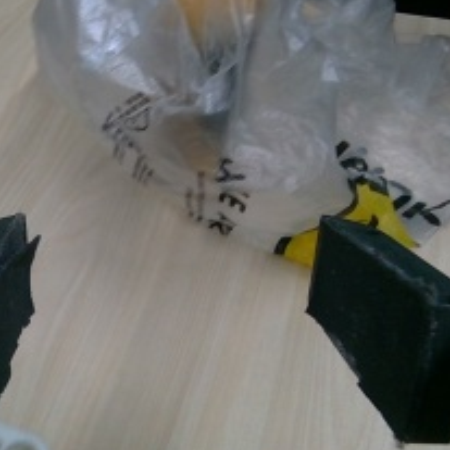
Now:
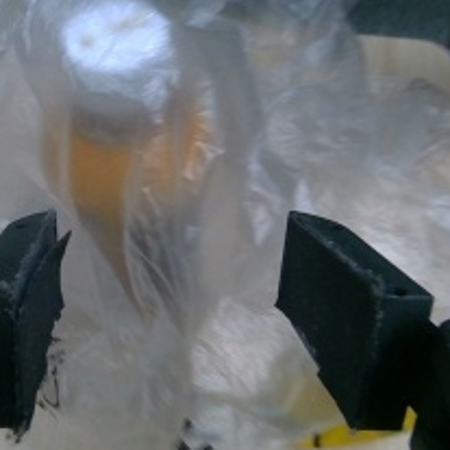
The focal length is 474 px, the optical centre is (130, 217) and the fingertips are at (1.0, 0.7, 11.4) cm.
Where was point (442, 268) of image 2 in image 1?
[443, 172]
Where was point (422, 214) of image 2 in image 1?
[431, 133]
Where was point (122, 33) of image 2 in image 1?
out of view
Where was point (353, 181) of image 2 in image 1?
[375, 100]
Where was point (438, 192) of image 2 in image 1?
[445, 113]
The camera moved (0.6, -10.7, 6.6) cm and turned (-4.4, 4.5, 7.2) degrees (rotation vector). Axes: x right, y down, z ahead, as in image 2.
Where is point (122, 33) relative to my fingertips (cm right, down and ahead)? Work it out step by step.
Match in image 1: out of view, so can't triangulate
Depth ≈ 12.6 cm
Right of the camera = (x - centre x) × depth / focal length = (122 - 130) × 12.6 / 474 = -0.2 cm
Down from the camera = (y - centre y) × depth / focal length = (33 - 217) × 12.6 / 474 = -4.9 cm
From the fingertips = (right, down, depth) - fingertips = (-0.2, -4.9, 12.6) - (1.0, 0.7, 11.4) = (-1.2, -5.6, 1.2) cm
Between the fingers? no
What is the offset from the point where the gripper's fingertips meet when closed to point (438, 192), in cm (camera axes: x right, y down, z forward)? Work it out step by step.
Match in image 1: (445, 113)
Lens distortion: small
Without the rotation = (445, 113) rotated by (4.4, -4.5, -7.2) degrees = (383, 44)
Shift in y = 44 - 192 = -148 px
Pixels from centre = 44 - 217 = -173 px
Depth = (focal length × move down - pixels from centre × move ahead) / shift = (474 × (-10.7) - (-173) × 6.6) / (-148) = (-5071.8 - (-1141.8)) / (-148) = -3930 / (-148) = 26.6 cm
Right of the camera ≈ 17.5 cm
Down from the camera ≈ -1.4 cm
From the fingertips = (right, down, depth) - fingertips = (17.5, -1.4, 26.6) - (1.0, 0.7, 11.4) = (16.5, -2.1, 15.2) cm
Between the fingers? no
